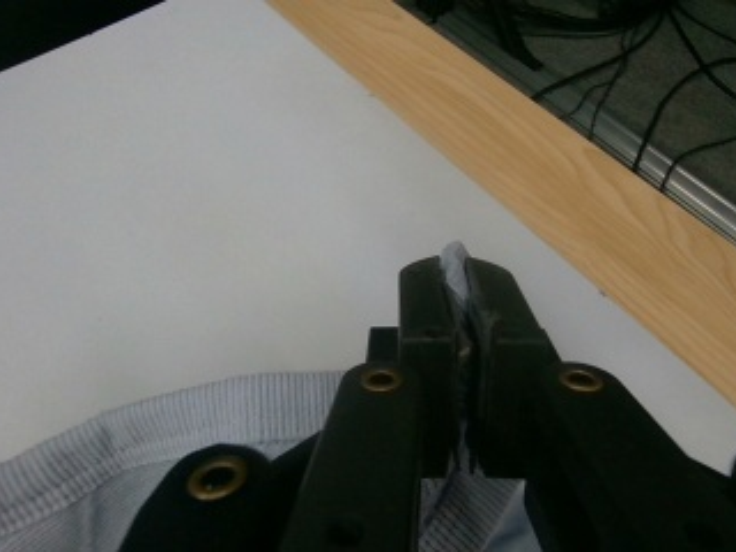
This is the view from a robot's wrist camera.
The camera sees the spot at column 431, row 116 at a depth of 35.6 centimetres.
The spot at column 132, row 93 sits 36.2 centimetres from the camera.
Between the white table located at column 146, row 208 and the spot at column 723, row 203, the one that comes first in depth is the white table located at column 146, row 208.
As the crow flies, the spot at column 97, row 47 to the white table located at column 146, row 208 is 17.6 centimetres.
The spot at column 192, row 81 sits 36.4 centimetres from the camera.
